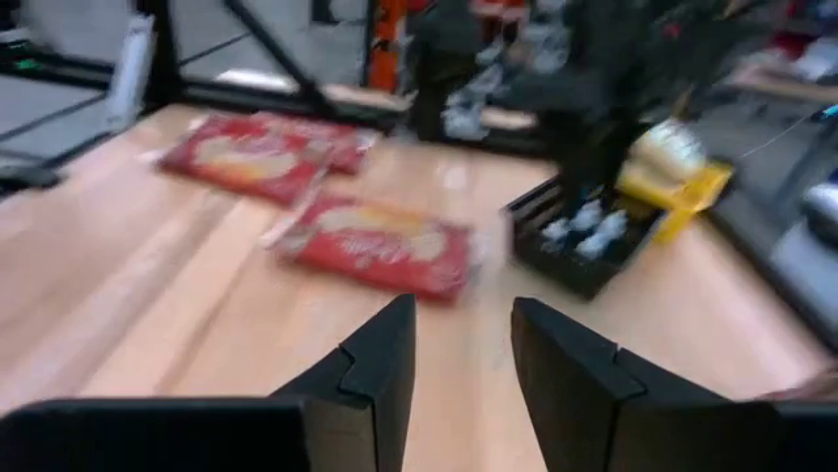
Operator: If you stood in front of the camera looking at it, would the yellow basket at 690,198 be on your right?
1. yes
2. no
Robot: 2. no
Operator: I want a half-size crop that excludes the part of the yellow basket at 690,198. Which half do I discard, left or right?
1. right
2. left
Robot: 1. right
